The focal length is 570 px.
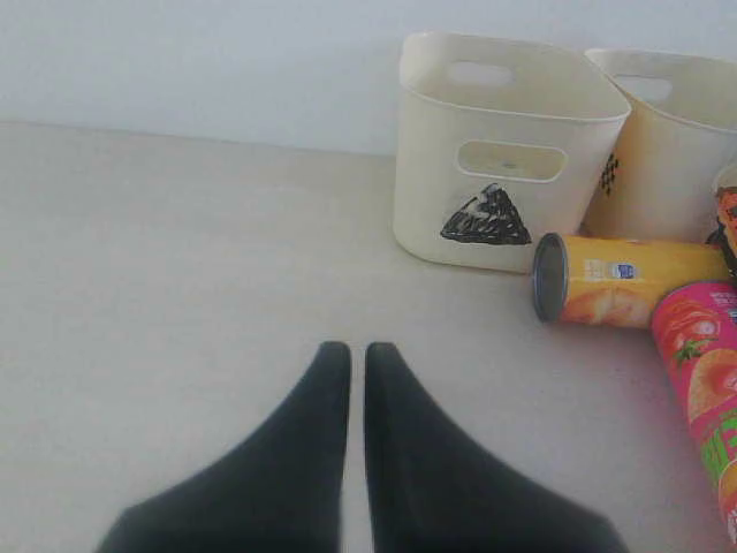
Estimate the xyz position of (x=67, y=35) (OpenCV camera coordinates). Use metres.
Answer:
(-0.326, -0.235, 0.625)

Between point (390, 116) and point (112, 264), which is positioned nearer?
point (112, 264)

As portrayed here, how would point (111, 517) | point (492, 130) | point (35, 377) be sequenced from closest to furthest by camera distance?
point (111, 517)
point (35, 377)
point (492, 130)

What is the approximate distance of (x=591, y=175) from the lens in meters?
0.447

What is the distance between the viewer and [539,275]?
45.3 centimetres

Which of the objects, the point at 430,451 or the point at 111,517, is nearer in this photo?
the point at 430,451

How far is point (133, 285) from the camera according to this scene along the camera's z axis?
17.52 inches

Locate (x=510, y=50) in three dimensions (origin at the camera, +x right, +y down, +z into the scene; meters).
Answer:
(0.156, -0.217, 0.617)

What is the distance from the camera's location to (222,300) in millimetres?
438

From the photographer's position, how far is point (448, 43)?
613 mm

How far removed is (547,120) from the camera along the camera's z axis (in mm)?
406

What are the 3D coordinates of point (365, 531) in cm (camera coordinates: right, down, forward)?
(0.0, 14.2, 29.0)

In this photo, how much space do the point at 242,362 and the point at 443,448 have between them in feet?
1.081

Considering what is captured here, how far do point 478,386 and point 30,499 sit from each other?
0.266m

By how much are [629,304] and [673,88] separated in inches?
13.28

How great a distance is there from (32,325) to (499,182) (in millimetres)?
355

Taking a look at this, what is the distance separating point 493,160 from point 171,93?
0.401 meters

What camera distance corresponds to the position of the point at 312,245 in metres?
0.512

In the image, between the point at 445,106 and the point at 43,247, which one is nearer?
the point at 445,106

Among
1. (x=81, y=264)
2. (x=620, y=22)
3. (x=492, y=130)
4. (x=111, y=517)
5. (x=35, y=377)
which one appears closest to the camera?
(x=111, y=517)

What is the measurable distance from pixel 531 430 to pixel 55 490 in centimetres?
27.2

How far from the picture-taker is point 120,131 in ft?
2.256

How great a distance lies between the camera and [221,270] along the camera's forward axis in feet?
1.546
